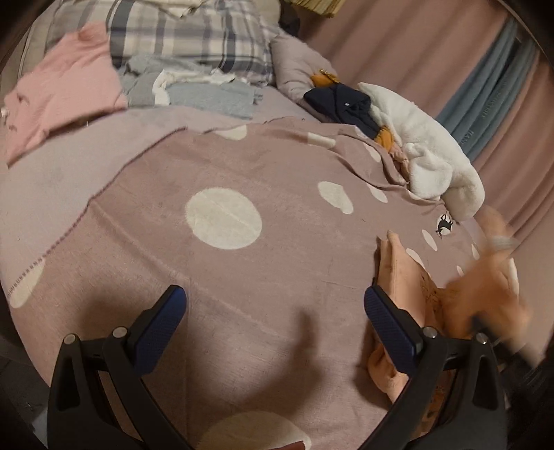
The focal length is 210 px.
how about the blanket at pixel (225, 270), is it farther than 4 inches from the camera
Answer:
Yes.
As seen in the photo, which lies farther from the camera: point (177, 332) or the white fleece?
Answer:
The white fleece.
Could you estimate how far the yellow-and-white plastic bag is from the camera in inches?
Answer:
I don't see any yellow-and-white plastic bag in this image.
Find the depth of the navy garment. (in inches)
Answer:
21.1 inches.
